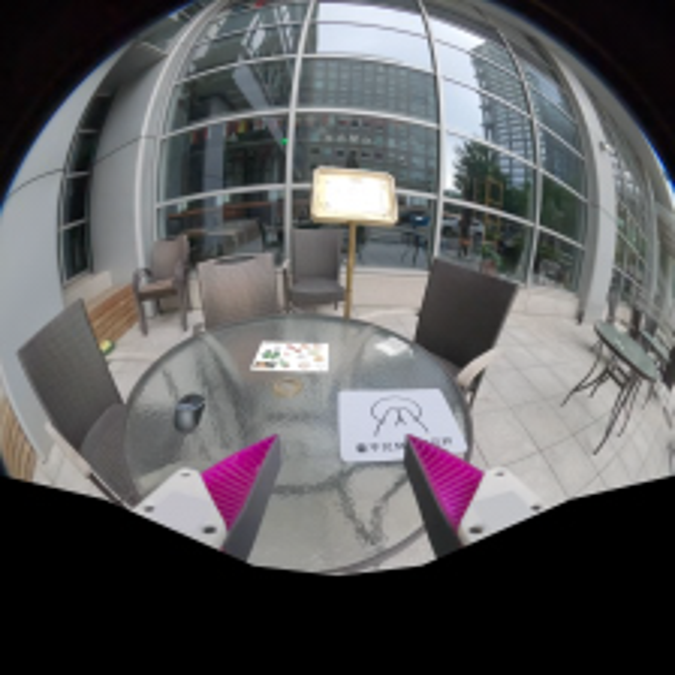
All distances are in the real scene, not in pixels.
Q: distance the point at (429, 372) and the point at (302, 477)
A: 46.0 centimeters
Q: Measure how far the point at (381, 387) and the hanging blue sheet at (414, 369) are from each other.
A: hanging blue sheet not found
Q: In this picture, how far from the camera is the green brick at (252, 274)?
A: not visible
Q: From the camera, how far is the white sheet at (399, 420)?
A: 54.7 centimeters
